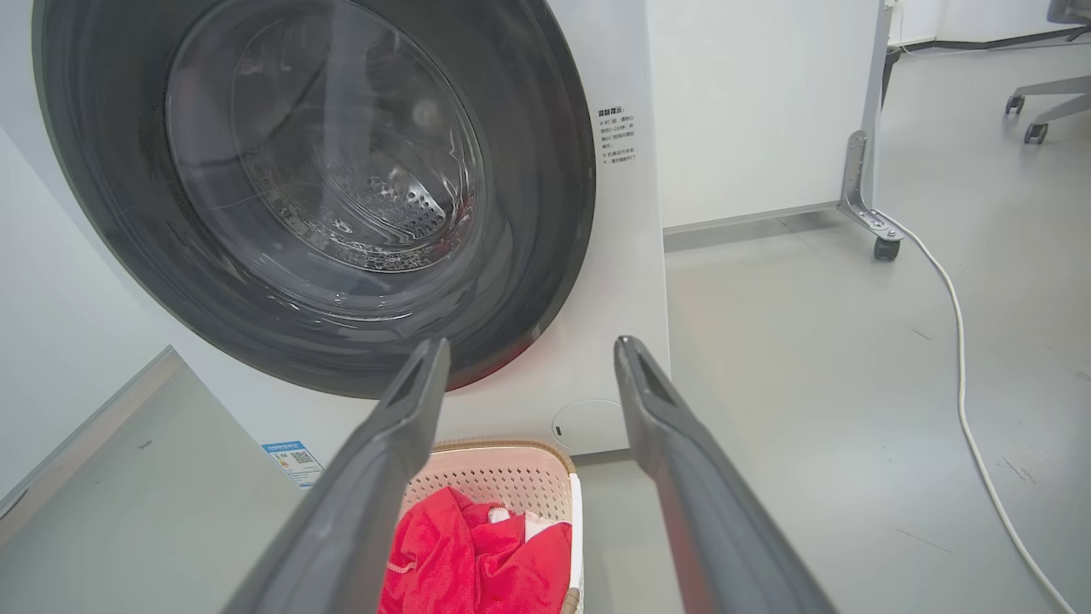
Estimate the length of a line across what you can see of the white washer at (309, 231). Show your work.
Actual span ≈ 61.9 cm
Endpoints: (82, 231), (660, 231)
Span in the image = 660 − 82 = 578 px
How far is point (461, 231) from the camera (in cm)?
43.5
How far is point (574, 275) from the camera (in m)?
0.420
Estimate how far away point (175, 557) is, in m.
0.667
